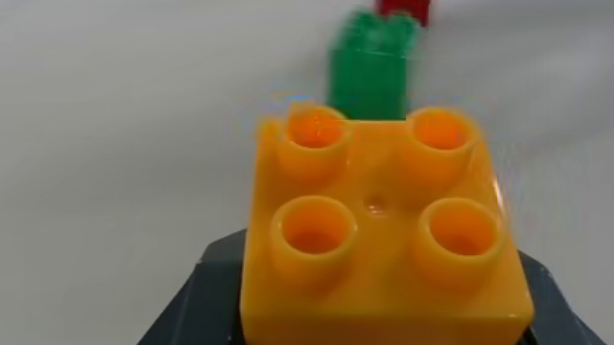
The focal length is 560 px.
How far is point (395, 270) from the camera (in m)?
0.067
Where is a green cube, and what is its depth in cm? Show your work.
Location: (373, 46)
Opposite edges: (331, 60), (407, 70)
Apparent size = √((407 - 331)² + (70 - 60)²) = 77 px
Physical size ≈ 3.1 cm
Distance from the camera = focal length × physical size / apparent size = 560 × 3.1 / 77 = 22.5 cm
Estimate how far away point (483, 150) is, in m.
0.079
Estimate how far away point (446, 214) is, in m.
0.068
